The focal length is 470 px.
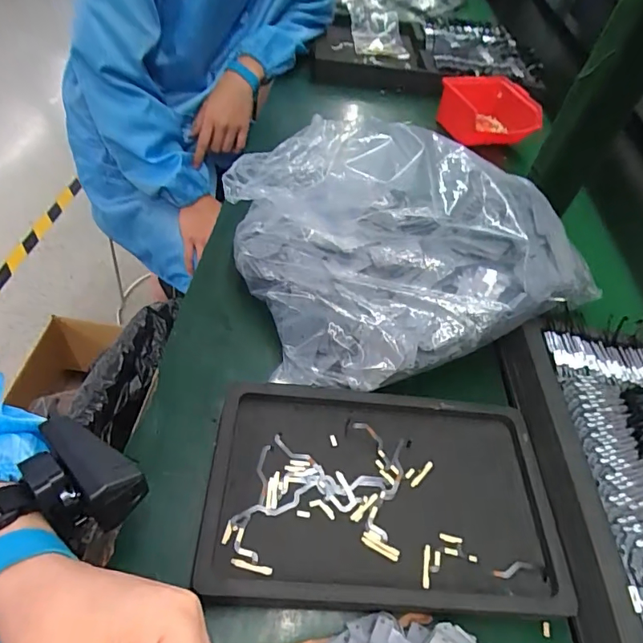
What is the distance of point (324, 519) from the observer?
33.0 centimetres

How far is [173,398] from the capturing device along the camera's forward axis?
1.315 ft

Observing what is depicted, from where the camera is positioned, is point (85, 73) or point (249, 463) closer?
point (249, 463)

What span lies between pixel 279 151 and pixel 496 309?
0.767 feet

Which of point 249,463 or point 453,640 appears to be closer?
point 453,640

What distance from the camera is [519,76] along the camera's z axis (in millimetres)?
1030

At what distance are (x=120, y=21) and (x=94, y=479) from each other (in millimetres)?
767

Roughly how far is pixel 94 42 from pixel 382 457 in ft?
2.529

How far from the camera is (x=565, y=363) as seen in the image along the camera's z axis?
0.400 meters

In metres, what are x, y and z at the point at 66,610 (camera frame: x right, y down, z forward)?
(-0.103, 0.117, 0.190)

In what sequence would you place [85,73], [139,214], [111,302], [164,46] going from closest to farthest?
[85,73] < [164,46] < [139,214] < [111,302]

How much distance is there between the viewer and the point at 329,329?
1.299 ft

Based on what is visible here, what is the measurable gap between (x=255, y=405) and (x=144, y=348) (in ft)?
0.998

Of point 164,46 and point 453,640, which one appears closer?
point 453,640

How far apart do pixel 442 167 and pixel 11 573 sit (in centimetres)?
42.8

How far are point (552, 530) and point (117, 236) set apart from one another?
3.136 ft

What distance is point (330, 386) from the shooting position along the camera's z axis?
0.400 m

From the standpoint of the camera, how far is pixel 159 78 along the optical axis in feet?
3.117

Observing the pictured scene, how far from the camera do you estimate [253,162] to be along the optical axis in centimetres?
59.8

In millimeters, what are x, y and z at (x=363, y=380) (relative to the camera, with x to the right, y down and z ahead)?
(35, 50, 396)

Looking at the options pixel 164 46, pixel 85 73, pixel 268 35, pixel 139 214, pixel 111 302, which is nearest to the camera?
pixel 85 73

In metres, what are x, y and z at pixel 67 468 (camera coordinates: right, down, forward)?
(-0.135, 0.078, 0.250)

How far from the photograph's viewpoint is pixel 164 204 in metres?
0.918
